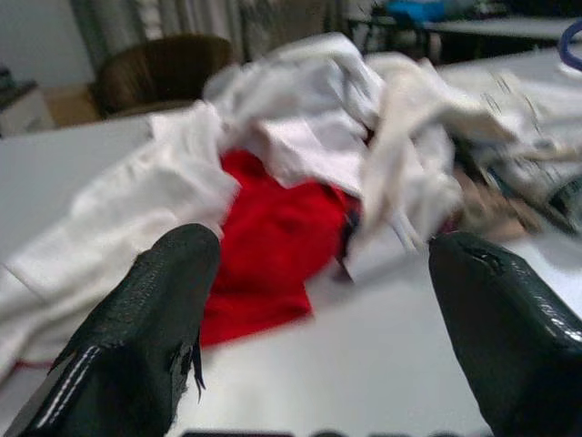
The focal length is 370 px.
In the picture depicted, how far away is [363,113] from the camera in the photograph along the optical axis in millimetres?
298

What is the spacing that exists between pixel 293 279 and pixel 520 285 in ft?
0.489

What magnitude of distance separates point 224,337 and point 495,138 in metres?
0.291

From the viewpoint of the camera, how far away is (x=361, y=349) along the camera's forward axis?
200 millimetres

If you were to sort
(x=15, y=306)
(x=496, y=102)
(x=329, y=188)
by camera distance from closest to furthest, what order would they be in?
(x=15, y=306) < (x=329, y=188) < (x=496, y=102)

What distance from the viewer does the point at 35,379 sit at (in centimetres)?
18.2

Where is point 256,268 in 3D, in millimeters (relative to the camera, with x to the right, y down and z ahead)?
(-21, 27, 204)

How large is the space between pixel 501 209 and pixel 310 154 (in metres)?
0.161

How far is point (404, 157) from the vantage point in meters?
0.267

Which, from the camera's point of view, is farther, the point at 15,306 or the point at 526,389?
the point at 15,306

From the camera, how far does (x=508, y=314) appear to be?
6.6 cm

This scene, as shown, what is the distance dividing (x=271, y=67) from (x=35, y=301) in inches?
9.89

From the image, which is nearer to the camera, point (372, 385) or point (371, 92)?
point (372, 385)

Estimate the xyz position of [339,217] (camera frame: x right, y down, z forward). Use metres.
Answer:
(0.029, -0.002, 0.241)

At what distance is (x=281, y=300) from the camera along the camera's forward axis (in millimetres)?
208

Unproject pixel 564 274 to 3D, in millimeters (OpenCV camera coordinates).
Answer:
(176, 36, 239)

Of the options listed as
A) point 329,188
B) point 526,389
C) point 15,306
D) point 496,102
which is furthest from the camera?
point 496,102

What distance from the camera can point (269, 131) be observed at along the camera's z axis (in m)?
0.274

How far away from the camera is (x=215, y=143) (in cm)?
31.6

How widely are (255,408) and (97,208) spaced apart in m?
0.147

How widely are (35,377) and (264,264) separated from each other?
12.6 centimetres

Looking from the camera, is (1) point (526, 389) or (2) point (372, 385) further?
(2) point (372, 385)

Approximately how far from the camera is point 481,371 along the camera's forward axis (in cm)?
7.6
